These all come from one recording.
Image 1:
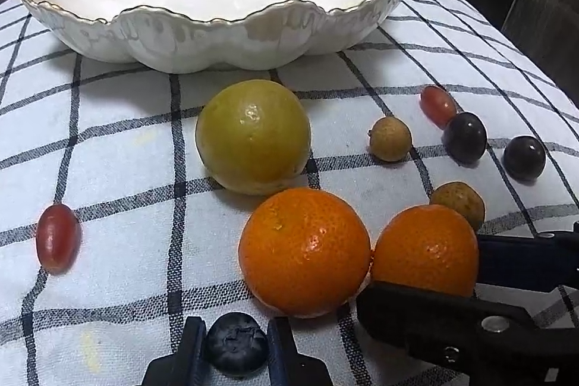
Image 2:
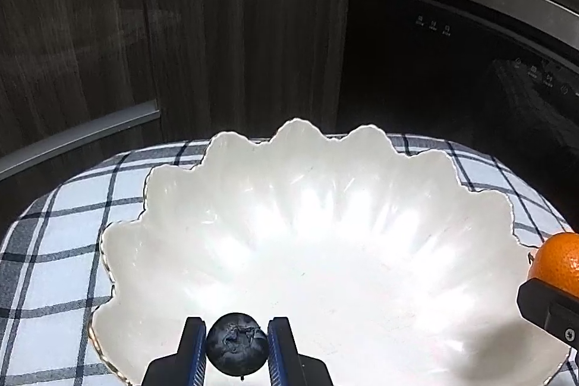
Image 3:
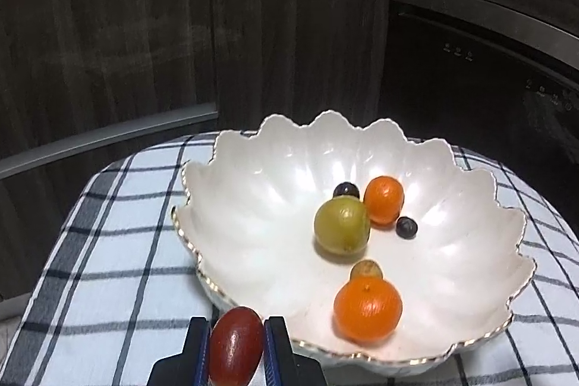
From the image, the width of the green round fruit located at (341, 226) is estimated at 1.8 inches.
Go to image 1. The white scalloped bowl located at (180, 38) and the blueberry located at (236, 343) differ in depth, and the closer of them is the blueberry.
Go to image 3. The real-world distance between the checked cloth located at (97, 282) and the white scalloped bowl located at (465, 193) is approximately 13.6 inches.
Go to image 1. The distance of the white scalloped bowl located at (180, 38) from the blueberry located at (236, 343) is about 5.2 inches.
